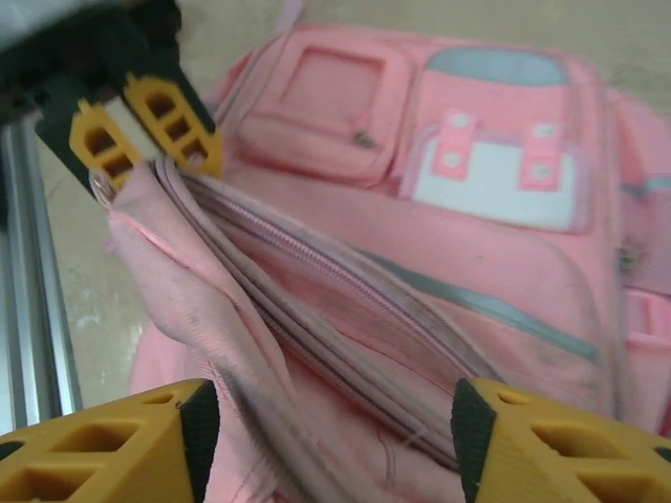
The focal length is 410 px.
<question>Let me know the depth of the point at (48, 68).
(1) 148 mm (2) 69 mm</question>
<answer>(1)</answer>
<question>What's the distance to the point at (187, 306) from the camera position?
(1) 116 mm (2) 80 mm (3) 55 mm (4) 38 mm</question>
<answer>(1)</answer>
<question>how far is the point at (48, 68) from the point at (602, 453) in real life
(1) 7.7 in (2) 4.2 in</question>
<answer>(1)</answer>
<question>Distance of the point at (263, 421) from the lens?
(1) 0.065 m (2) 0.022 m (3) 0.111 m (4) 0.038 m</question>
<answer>(3)</answer>
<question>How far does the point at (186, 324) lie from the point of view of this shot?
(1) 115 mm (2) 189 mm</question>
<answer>(1)</answer>
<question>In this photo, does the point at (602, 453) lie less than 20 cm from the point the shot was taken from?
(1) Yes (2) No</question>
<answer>(1)</answer>
